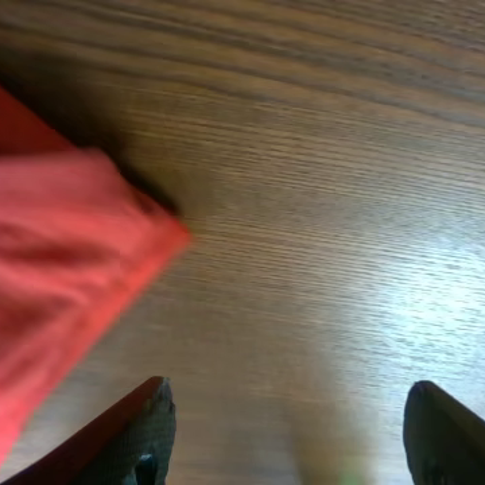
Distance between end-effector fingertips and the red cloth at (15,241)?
Roughly 0.168 meters
